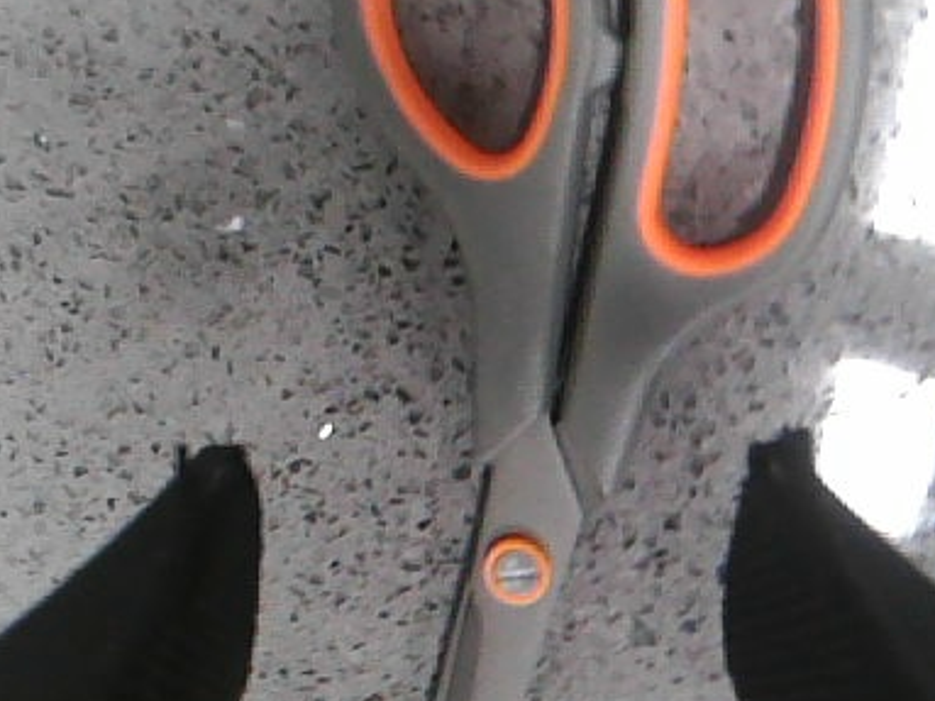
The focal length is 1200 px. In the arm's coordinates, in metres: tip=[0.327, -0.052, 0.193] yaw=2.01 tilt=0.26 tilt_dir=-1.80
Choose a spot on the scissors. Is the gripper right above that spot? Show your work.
Scissors: pixel (555, 404)
Spot straight below the gripper: (581, 332)
Error right in the picture ~ -0.004 m
Error up in the picture ~ -0.013 m
Picture right, in the arm's axes = (cos(yaw), sin(yaw)) = (cos(2.01), sin(2.01)) = (-0.425, 0.905)
Picture up, in the arm's axes = (-sin(yaw), cos(yaw)) = (-0.905, -0.425)
Move = error right * picture right + error up * picture up = -0.004 * (-0.425, 0.905) + (-0.013) * (-0.905, -0.425) = (0.013, 0.002) m
Goal = tip + move = (0.327, -0.052) + (0.013, 0.002) = (0.340, -0.050) m
Length of the move = sqrt(0.013**2 + 0.002**2) = 0.013 m
Lined up (within 0.02 m)? 0.013 < 0.02, so yes
